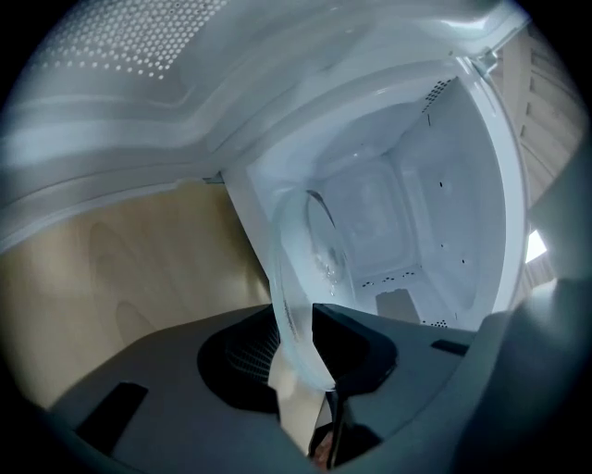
Looking at this photo, what's the depth of the spot at (388,204) in metres?
=> The spot at (388,204) has a depth from the camera of 0.279 metres.
For this image, determine the depth of the spot at (426,230). Use metres.
=> The distance from the camera to the spot at (426,230) is 0.223 metres.
Is the spot at (340,127) in front of the spot at (350,228), as seen from the camera? Yes or no?
=> yes
Where along the depth axis is the spot at (232,254), counting from the camera in metres?
=> Along the camera's viewing axis, the spot at (232,254) is 0.123 metres out.
Which one is closer to the lens, the spot at (350,231) or the spot at (178,218), in this image?
=> Between the spot at (350,231) and the spot at (178,218), the one closer to the camera is the spot at (178,218).
